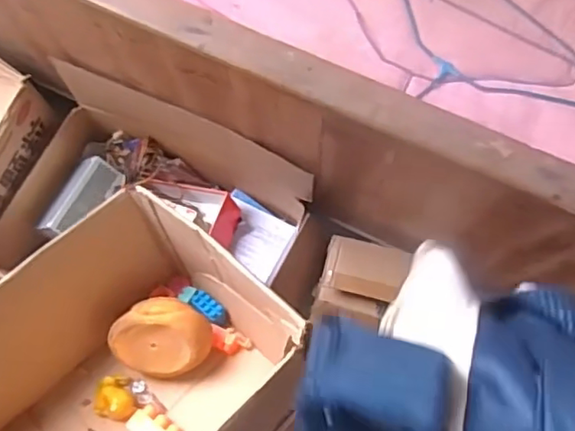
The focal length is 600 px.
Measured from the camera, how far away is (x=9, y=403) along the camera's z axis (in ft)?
2.943

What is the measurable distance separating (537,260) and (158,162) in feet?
2.350

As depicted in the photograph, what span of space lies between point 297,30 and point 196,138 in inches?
14.25

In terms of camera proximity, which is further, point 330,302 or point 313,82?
point 330,302

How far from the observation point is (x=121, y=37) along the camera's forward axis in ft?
2.554

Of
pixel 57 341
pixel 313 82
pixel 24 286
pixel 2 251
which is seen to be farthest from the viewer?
pixel 2 251

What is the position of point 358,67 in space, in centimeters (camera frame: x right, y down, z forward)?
(10.1, -21.0, 85.0)

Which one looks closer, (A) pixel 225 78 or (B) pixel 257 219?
(A) pixel 225 78

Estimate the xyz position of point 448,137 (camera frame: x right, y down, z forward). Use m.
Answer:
(0.170, -0.083, 0.637)

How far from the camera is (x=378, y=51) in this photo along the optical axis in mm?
851

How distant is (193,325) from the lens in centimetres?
87.2

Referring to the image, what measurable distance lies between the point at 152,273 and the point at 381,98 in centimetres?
50.7

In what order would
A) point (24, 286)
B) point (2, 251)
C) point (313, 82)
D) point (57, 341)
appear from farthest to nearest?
point (2, 251) → point (57, 341) → point (24, 286) → point (313, 82)

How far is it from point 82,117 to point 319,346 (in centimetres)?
86.0

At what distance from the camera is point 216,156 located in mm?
1169

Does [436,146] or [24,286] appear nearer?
[436,146]

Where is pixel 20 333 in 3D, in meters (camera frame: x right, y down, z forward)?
(-0.386, 0.170, 0.851)

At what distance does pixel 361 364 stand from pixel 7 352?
649 mm

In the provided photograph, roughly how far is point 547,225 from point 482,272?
0.182m

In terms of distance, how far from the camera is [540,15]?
2.927 ft

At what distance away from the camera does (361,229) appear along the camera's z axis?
3.610 feet

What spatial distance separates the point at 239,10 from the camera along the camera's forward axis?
0.872 meters

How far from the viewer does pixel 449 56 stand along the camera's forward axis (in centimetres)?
85.5
